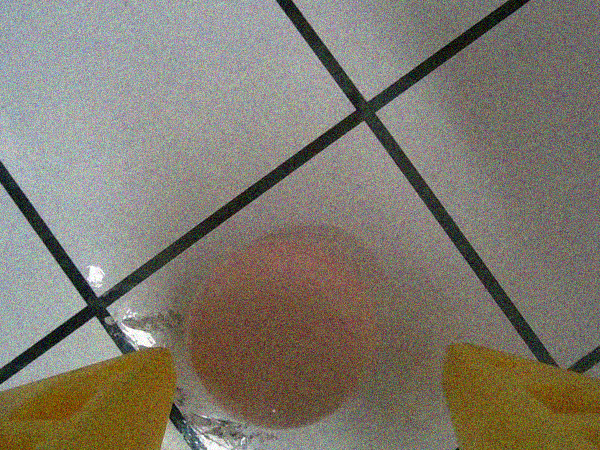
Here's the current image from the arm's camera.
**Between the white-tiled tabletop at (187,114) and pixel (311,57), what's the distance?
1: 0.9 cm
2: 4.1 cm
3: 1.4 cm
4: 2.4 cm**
2: 4.1 cm

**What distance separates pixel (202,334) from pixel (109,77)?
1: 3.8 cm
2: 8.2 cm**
2: 8.2 cm

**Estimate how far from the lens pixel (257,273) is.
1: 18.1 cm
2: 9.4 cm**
2: 9.4 cm

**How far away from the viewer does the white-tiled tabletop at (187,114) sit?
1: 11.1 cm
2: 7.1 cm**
1: 11.1 cm

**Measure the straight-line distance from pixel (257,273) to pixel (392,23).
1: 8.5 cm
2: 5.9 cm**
1: 8.5 cm

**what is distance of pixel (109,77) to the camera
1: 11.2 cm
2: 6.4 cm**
1: 11.2 cm

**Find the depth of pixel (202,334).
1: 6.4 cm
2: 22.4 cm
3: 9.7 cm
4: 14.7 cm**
3: 9.7 cm

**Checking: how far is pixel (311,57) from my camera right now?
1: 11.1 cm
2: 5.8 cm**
1: 11.1 cm

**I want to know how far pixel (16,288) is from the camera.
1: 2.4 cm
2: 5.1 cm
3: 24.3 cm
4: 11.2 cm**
4: 11.2 cm

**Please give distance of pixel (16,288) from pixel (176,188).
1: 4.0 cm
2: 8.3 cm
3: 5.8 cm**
3: 5.8 cm

